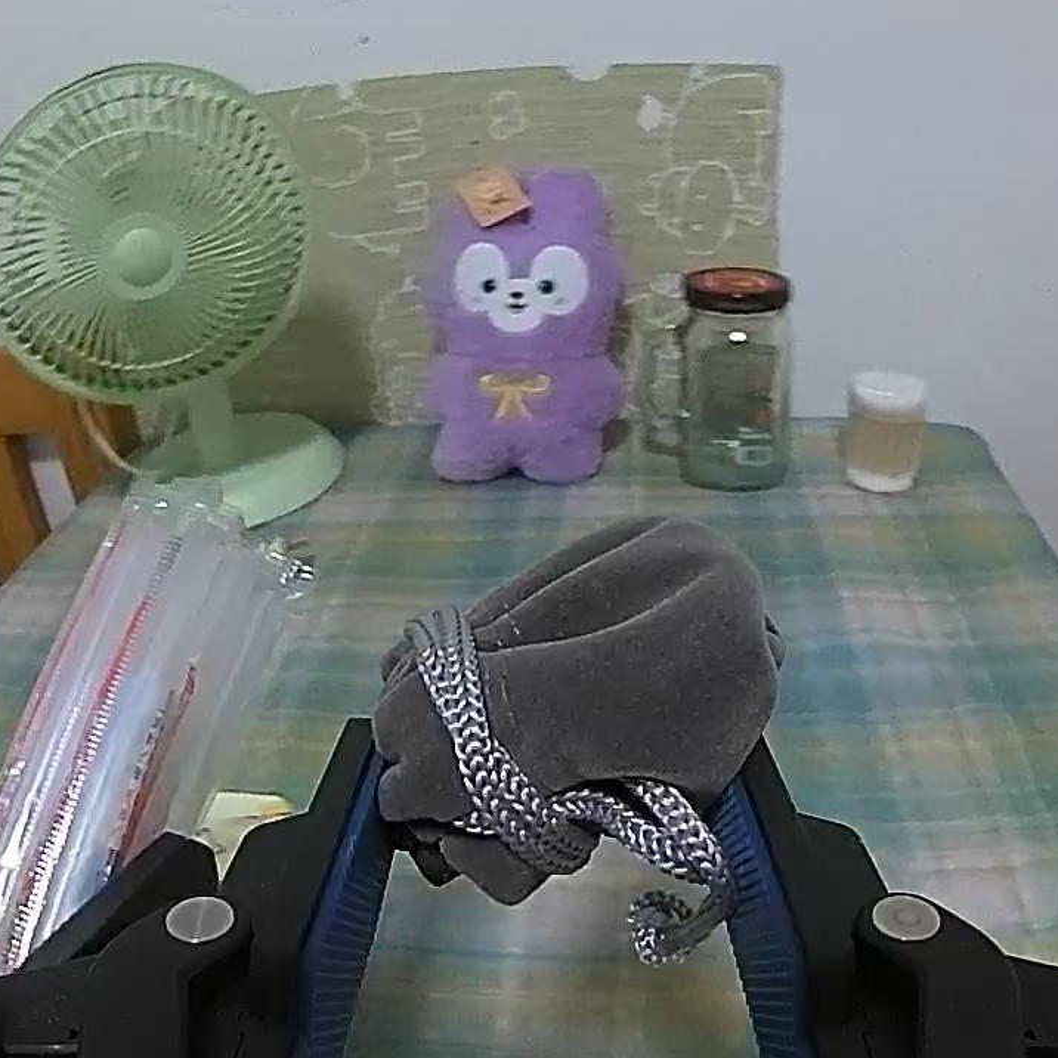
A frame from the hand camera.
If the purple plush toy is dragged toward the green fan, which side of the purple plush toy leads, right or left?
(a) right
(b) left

(b)

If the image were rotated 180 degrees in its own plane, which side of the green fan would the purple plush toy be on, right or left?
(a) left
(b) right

(a)

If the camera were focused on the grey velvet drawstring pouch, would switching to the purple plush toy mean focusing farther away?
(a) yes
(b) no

(a)

